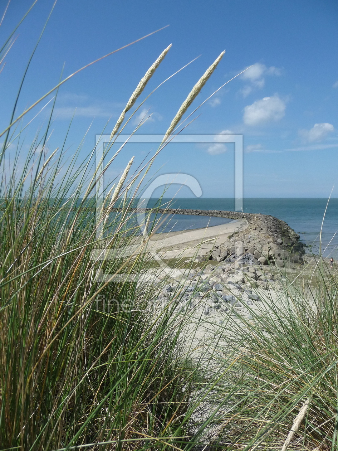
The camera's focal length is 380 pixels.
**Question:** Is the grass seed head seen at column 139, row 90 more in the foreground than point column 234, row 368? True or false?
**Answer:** true

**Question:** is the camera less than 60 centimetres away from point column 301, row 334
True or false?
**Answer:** false

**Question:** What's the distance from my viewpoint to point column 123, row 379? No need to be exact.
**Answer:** 72 centimetres

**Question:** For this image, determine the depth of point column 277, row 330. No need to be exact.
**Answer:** 94 centimetres

